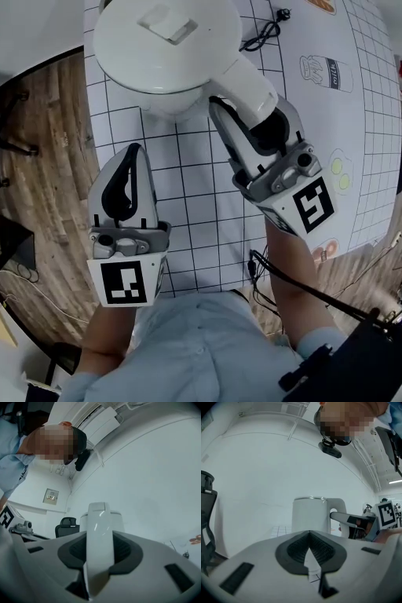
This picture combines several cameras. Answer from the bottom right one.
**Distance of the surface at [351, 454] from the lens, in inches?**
Maybe 42 inches.

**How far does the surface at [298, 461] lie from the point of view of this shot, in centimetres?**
Depth: 67 centimetres.

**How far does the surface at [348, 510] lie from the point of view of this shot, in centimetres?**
Its depth is about 95 centimetres.

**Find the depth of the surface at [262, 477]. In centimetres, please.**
Estimated at 56 centimetres.

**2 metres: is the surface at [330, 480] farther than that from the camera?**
nope

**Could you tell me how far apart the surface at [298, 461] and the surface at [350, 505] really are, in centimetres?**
I'd say 126 centimetres.

